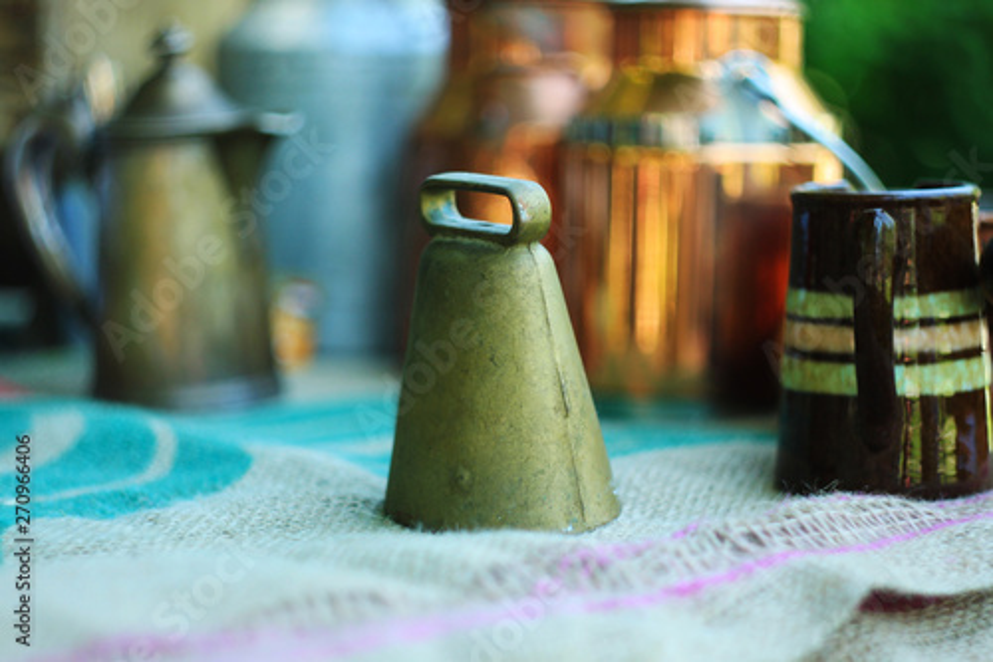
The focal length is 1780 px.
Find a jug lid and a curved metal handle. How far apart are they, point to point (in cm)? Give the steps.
Jug lid: pixel (175, 98), depth ≈ 85.2 cm
Curved metal handle: pixel (797, 118), depth ≈ 68.7 cm
Gap in the image plane ≈ 27.1 cm
Depth gap = 85.2 − 68.7 = 16.5 cm
Straight-line distance = √(gap in the image plane² + depth gap²) = √(27.1² + 16.5²) = 31.7 cm
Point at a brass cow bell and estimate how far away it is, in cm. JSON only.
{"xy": [493, 380], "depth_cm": 61.1}
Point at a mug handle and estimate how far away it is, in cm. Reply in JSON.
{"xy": [876, 332], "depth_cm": 63.9}
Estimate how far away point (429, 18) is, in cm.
101.5
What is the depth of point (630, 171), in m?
0.82
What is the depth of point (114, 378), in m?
0.85
